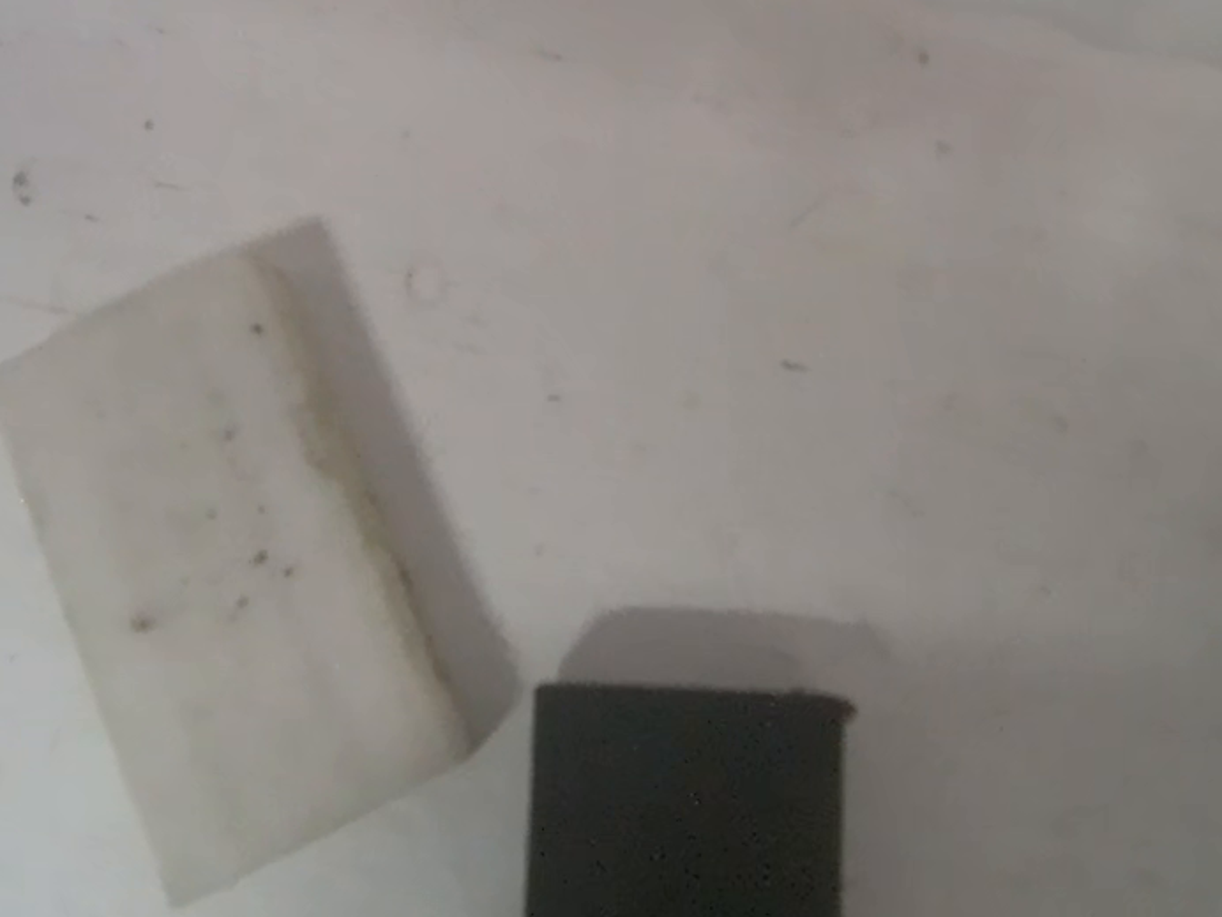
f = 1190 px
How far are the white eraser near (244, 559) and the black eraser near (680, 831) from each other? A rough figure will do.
4cm

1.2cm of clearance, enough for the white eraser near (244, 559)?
nope

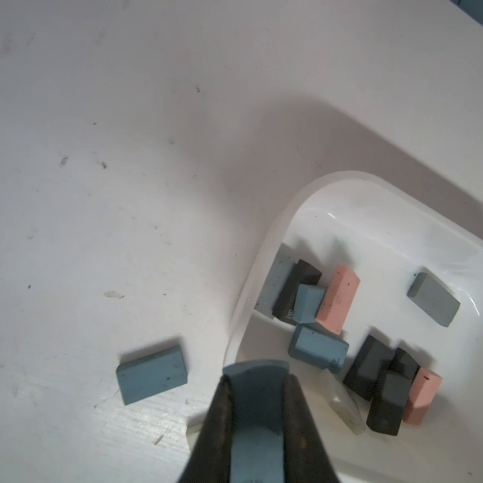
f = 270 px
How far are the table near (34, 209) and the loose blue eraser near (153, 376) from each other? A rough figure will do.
13cm

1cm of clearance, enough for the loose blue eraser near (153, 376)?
nope

